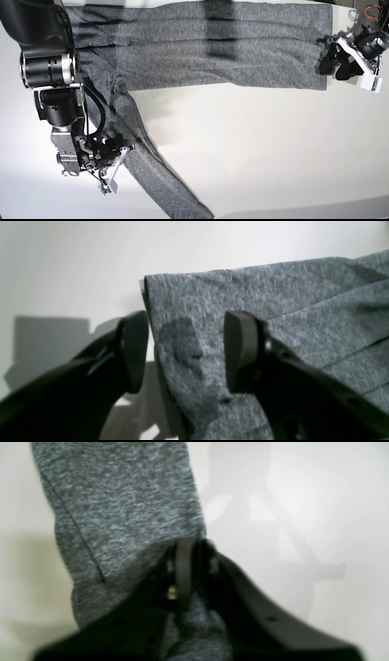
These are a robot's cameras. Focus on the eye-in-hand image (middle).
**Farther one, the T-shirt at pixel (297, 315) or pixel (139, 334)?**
T-shirt at pixel (297, 315)

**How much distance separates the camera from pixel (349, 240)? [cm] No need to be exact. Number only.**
24

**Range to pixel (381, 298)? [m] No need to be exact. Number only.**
0.23

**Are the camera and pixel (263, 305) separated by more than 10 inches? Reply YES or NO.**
NO

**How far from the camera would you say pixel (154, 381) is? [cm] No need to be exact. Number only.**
15

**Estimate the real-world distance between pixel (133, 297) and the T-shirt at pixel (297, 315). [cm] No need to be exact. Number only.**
15

